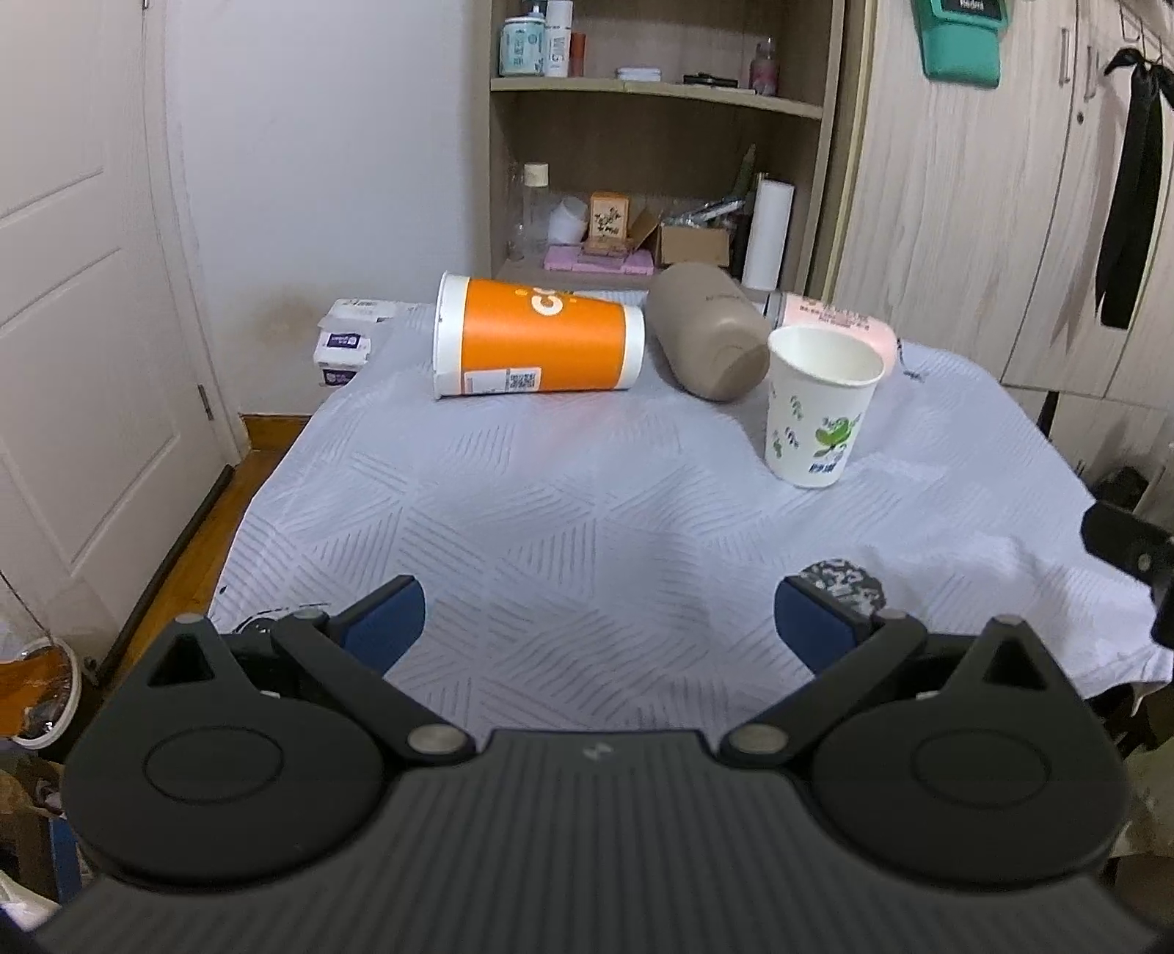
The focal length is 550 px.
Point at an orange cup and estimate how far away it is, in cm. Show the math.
Position in the image: (536, 337)
Edges: (432, 335), (644, 354)
Size in the image = √((644 − 432)² + (354 − 335)²) = 213 px
Real size ≈ 14.1 cm
Distance from the camera = focal length × real size / size in the image = 550 × 14.1 / 213 = 36.4 cm
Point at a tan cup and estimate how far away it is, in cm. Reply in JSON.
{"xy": [711, 330], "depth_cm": 35.5}
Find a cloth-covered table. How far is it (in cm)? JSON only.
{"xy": [587, 528], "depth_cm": 28.1}
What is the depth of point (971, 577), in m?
0.25
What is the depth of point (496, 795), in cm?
5.0
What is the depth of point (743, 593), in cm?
24.9
